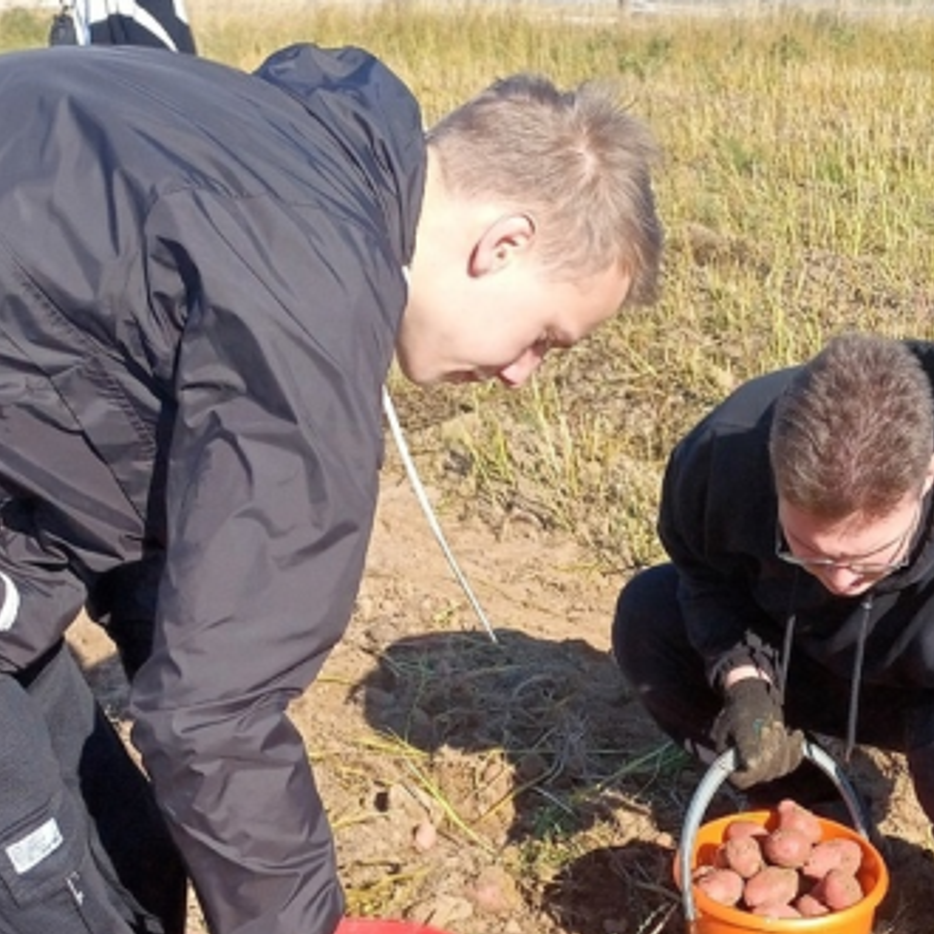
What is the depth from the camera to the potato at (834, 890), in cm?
230.3
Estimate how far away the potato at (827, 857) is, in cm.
235.4
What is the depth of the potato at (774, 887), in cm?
230.5
